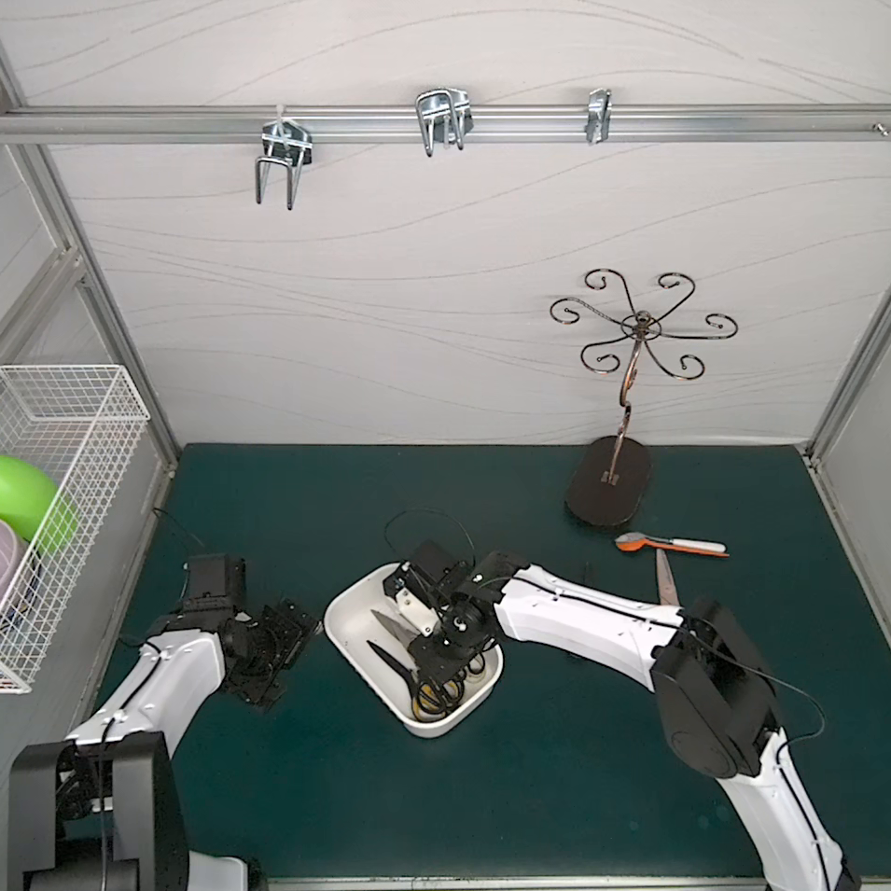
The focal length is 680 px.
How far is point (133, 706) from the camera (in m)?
0.506
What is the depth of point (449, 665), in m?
0.831
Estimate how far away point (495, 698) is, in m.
0.931
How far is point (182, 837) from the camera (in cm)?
47.9
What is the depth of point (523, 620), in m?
0.652
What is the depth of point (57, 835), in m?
0.435
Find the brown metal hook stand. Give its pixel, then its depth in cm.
(597, 494), 117.1 cm
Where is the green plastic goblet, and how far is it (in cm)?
(32, 502), 64.2 cm
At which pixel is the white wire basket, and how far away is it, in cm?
(0, 507), 64.7 cm
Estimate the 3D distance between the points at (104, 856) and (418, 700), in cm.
52.0
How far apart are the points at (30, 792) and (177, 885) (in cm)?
11.4
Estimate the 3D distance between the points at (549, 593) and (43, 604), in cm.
46.7
